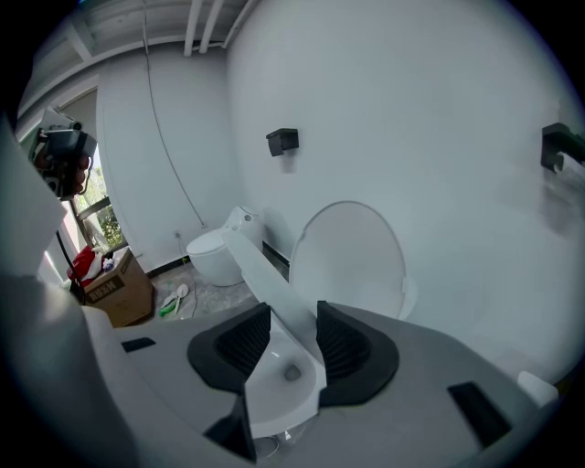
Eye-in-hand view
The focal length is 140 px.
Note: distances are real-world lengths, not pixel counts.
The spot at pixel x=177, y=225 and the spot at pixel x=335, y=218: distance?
1.719 m
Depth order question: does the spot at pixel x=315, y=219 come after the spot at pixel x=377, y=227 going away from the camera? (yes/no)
yes
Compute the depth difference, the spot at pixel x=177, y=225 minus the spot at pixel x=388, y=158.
0.929 m
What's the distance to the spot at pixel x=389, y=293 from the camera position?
0.223 m
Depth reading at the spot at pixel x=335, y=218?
0.305 m
